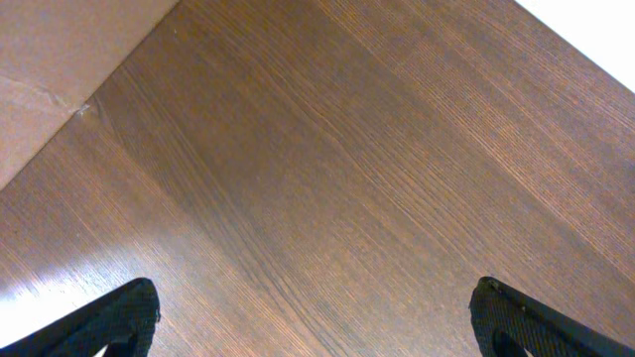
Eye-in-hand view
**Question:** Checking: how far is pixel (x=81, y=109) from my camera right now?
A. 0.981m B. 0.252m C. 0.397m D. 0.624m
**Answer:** C.

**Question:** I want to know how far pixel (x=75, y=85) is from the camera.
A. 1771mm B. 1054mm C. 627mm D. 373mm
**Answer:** D.

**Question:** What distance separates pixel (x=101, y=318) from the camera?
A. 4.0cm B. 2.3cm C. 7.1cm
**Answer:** C.

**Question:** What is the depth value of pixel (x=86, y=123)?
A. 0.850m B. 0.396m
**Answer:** B.

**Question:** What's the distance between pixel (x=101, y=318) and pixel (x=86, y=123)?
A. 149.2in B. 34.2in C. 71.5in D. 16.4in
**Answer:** D.

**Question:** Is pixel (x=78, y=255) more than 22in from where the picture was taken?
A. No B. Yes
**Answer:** A.

